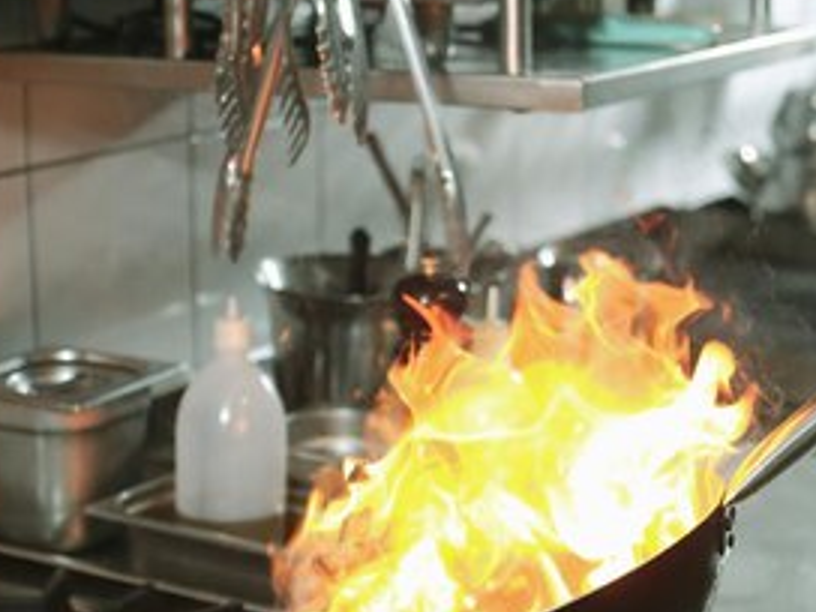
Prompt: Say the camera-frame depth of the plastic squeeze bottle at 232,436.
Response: Roughly 237.5 centimetres.

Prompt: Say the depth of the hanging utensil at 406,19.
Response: Roughly 222.8 centimetres.

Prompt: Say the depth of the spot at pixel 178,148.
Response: Roughly 270.4 centimetres.

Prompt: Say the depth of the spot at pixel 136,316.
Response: Roughly 268.5 centimetres.

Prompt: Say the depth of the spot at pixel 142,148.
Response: Roughly 265.2 centimetres.

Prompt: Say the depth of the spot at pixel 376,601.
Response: Roughly 202.0 centimetres.

